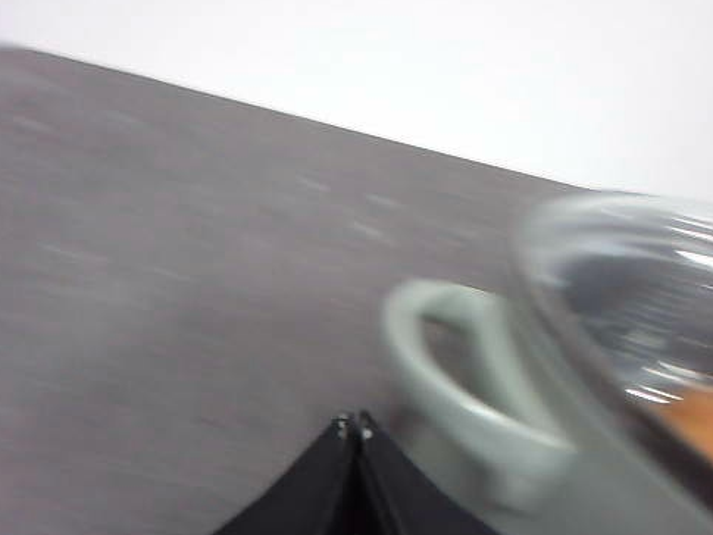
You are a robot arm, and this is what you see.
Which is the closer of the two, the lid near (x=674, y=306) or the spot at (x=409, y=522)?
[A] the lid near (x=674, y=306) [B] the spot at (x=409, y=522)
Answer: B
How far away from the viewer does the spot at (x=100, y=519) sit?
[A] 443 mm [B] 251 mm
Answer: B
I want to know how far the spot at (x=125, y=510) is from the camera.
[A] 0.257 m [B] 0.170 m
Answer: A
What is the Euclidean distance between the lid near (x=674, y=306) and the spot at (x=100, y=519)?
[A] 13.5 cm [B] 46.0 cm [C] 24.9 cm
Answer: C
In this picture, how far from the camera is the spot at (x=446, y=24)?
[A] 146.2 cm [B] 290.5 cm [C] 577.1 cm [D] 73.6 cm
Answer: D
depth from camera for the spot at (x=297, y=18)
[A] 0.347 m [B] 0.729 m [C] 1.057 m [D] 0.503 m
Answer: B
